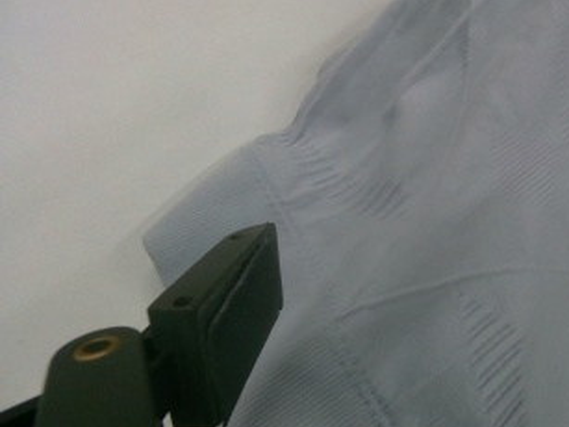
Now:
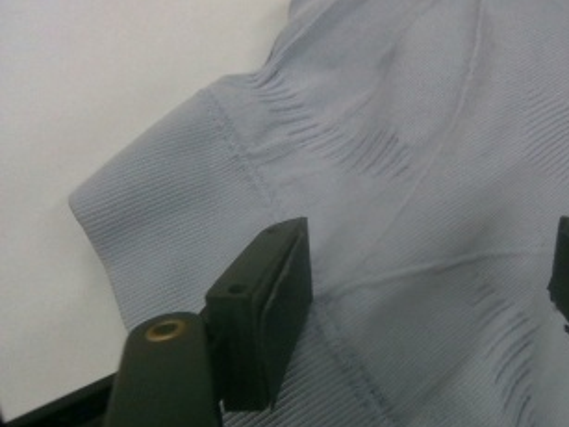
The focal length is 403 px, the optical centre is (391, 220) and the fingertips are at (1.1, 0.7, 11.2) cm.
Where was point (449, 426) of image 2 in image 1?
[435, 423]
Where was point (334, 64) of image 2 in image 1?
[348, 121]
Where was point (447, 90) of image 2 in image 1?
[439, 135]
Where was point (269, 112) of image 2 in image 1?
[298, 166]
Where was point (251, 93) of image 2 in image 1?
[283, 151]
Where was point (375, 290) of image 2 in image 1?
[373, 310]
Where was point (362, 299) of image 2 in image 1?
[363, 318]
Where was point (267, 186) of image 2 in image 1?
[296, 228]
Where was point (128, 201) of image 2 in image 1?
[188, 241]
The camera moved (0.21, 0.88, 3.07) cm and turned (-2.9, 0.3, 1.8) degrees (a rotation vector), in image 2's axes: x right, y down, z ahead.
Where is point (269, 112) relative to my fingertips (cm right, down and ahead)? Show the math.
In image 1: (298, 166)
Lens distortion: small
Without the rotation = (298, 166) rotated by (2.9, -0.3, -1.8) degrees = (293, 148)
Parallax in y = 148 - 112 = 36 px
Pixels from centre = 148 - 220 = -72 px
Depth = (focal length * move down - pixels from centre * move ahead) / parallax = (403 * 0.88 - (-72) * 3.07) / 36 = (354.64 - (-221.04)) / 36 = 575.68 / 36 = 16.0 cm
Right of the camera = (x - centre x) * depth / focal length = (269 - 391) * 16.0 / 403 = -4.8 cm
Down from the camera = (y - centre y) * depth / focal length = (112 - 220) * 16.0 / 403 = -4.3 cm
From the fingertips = (right, down, depth) - fingertips = (-4.8, -4.3, 16.0) - (1.1, 0.7, 11.2) = (-5.9, -5.0, 4.8) cm
If I closed now, would that point be between the fingertips? no
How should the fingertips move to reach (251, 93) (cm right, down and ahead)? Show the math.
In image 1: (283, 151)
Lens distortion: small
Without the rotation = (283, 151) rotated by (2.9, -0.3, -1.8) degrees = (277, 133)
Parallax in y = 133 - 93 = 40 px
Pixels from centre = 133 - 220 = -87 px
Depth = (focal length * move down - pixels from centre * move ahead) / parallax = (403 * 0.88 - (-87) * 3.07) / 40 = (354.64 - (-267.09)) / 40 = 621.73 / 40 = 15.5 cm
Right of the camera = (x - centre x) * depth / focal length = (251 - 391) * 15.5 / 403 = -5.4 cm
Down from the camera = (y - centre y) * depth / focal length = (93 - 220) * 15.5 / 403 = -4.9 cm
From the fingertips = (right, down, depth) - fingertips = (-5.4, -4.9, 15.5) - (1.1, 0.7, 11.2) = (-6.5, -5.6, 4.3) cm
If I closed now, would that point be between the fingertips? no
